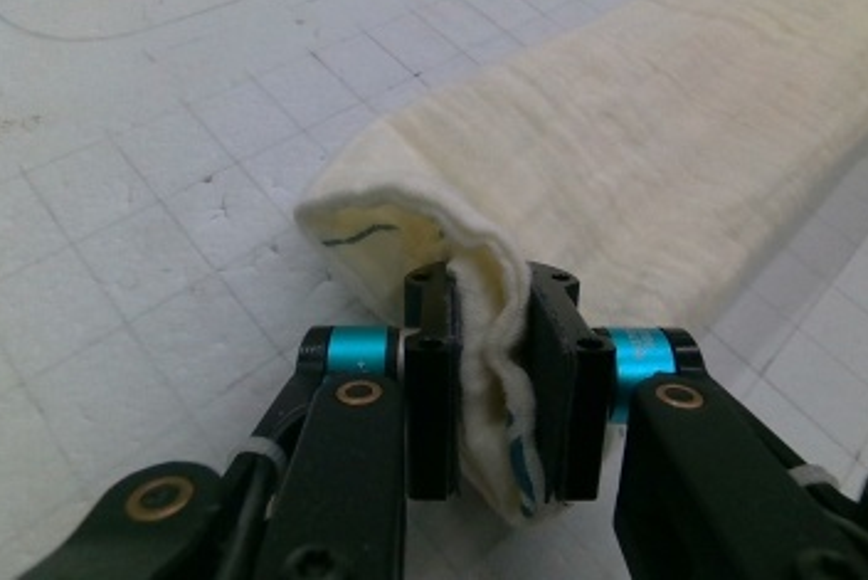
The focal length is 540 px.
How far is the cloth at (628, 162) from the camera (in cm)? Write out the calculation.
True size ~ 9.0 cm
Edge pixels: (515, 57), (748, 274)
Size in the image = sqrt((748 - 515)**2 + (274 - 57)**2) = 318 px
Depth = focal length * true size / size in the image = 540 * 9.0 / 318 = 15.3 cm
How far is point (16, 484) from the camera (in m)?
0.090
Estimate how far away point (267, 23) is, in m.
0.160
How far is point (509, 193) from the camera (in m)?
0.124
